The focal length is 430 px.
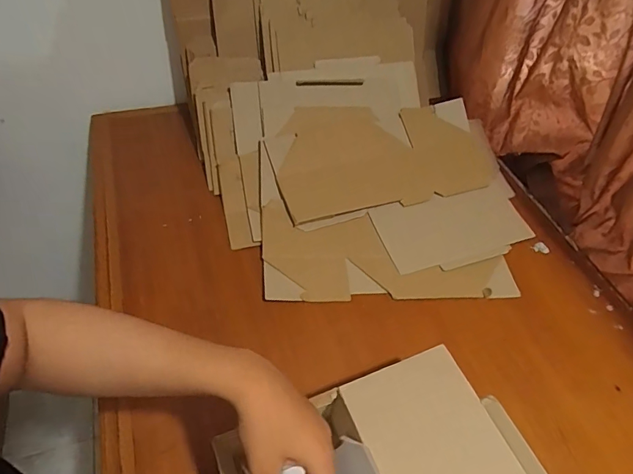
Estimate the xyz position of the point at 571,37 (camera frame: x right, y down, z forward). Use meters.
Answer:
(0.418, -0.327, 0.711)

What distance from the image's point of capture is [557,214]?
2.902ft

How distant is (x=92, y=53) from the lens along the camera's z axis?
1005 mm

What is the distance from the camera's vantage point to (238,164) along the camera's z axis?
76.5 cm

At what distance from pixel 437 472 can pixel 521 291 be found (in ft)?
1.17

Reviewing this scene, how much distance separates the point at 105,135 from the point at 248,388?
755 millimetres

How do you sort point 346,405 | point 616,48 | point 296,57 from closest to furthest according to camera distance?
1. point 346,405
2. point 616,48
3. point 296,57

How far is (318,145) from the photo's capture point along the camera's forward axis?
779 mm

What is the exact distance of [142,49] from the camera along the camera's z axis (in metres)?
0.97

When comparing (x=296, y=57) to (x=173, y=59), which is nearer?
(x=296, y=57)

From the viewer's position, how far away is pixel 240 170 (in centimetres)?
76.4

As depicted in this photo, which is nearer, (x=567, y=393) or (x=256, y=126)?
(x=567, y=393)

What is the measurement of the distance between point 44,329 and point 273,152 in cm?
51.2

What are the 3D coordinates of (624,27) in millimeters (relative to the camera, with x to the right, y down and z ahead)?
(461, -314, 651)

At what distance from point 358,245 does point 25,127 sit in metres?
0.76

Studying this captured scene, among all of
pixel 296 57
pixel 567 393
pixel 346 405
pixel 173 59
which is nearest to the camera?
pixel 346 405

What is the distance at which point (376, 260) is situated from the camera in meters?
0.70

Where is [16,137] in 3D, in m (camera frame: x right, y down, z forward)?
(-0.639, -0.213, 0.926)

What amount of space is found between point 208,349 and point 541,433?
459 mm

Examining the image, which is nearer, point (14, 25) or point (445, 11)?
point (14, 25)

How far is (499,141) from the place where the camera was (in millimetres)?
976

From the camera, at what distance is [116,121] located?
36.23 inches

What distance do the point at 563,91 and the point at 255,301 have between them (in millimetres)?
682
